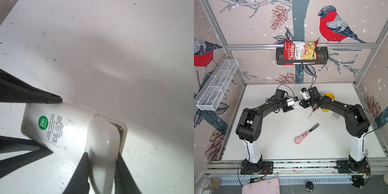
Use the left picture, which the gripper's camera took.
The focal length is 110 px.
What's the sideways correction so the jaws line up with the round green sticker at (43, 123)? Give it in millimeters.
66 mm left
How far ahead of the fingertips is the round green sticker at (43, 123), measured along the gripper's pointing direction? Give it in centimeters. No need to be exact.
approx. 4 cm
